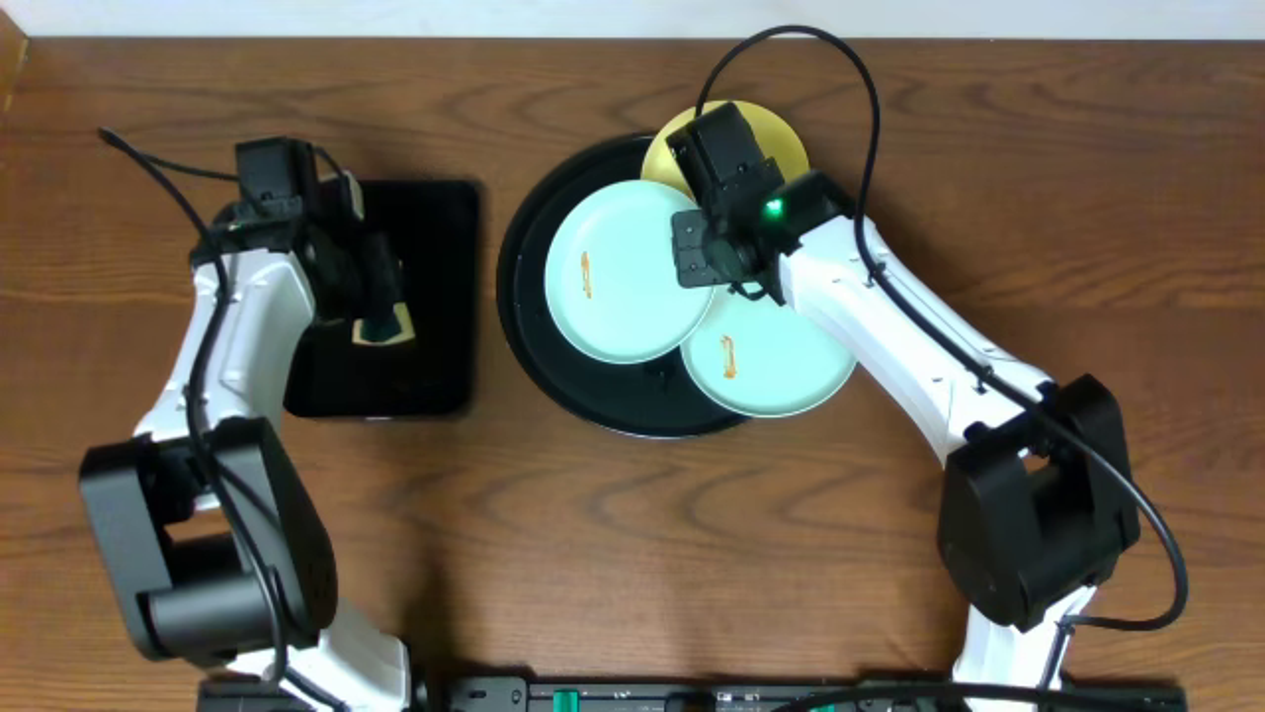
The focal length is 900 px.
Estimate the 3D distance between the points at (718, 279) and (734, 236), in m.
0.171
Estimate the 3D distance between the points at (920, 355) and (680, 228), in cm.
31.0
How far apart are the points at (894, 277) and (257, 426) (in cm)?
36.8
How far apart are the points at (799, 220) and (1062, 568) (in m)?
0.259
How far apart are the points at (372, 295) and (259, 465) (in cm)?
36.7
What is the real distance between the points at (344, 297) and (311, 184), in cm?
9.9
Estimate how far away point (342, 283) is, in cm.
74.1
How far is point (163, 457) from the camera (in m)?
0.465
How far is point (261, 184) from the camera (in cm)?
67.4
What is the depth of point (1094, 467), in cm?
47.1
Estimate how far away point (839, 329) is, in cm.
57.3
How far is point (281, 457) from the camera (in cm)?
46.9
